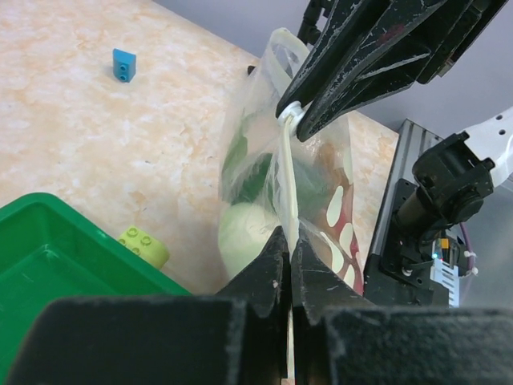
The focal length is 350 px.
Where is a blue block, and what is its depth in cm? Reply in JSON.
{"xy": [124, 59], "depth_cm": 49.9}
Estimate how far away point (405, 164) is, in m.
0.63
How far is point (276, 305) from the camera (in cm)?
7.1
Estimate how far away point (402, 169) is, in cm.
61.3
